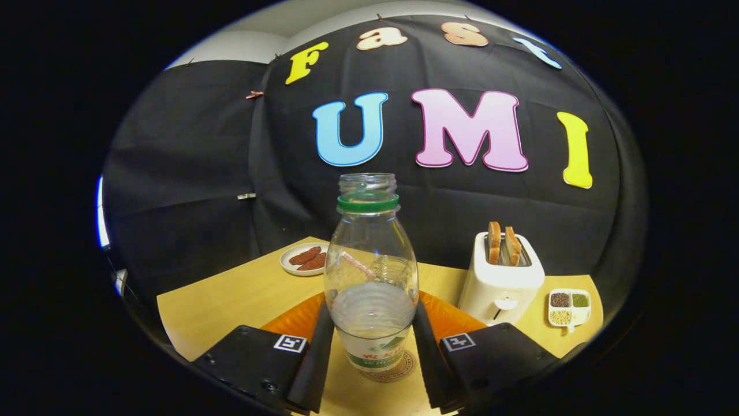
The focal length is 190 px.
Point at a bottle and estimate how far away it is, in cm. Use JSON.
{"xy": [370, 275], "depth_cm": 9.2}
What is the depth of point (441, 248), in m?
0.598
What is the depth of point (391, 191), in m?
0.094
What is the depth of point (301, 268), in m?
0.531
